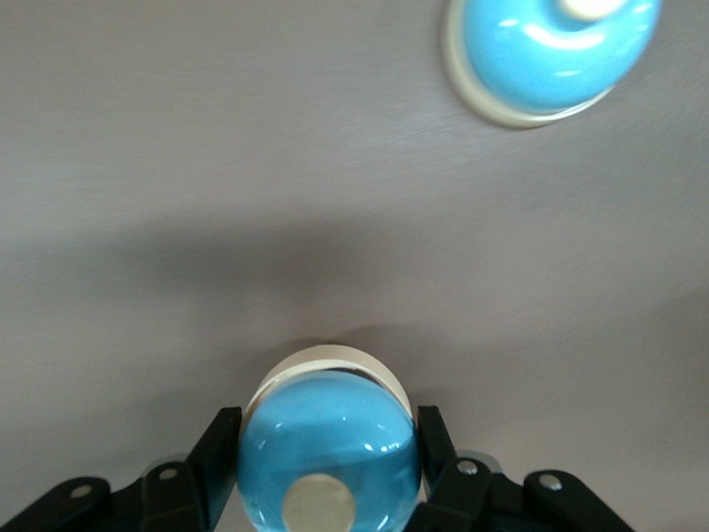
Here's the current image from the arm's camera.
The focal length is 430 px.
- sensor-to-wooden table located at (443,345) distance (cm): Wooden table not found.
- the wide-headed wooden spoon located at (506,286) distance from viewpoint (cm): Not in the image.
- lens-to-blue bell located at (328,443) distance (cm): 11.5
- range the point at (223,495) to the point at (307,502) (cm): 3.6
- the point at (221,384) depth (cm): 17.8
